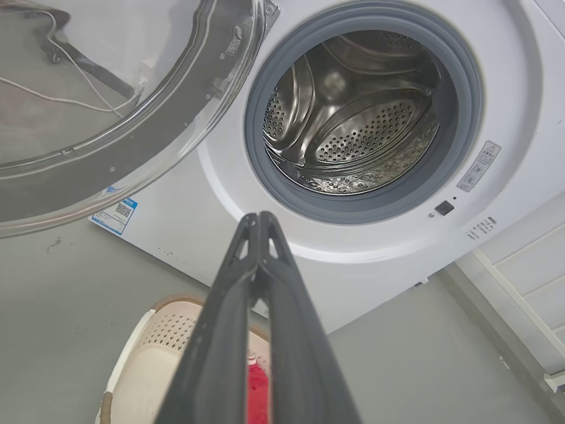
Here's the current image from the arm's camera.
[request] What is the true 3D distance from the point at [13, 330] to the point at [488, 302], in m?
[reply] about 1.953 meters
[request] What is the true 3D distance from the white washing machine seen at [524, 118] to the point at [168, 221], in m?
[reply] about 0.599 meters
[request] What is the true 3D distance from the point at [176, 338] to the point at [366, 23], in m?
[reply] about 0.590 meters
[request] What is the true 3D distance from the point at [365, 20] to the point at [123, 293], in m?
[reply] about 0.620 meters
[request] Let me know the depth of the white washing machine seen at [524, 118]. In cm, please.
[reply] about 40.6 centimeters
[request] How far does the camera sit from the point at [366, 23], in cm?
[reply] about 36.3 centimeters
